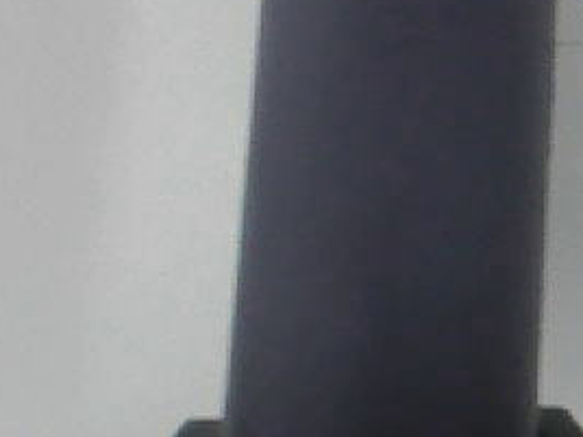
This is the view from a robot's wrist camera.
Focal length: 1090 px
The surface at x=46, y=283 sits 32.8 cm from the camera.
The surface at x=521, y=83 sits 11.3 cm from the camera.
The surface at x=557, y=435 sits 10.9 cm from the camera.
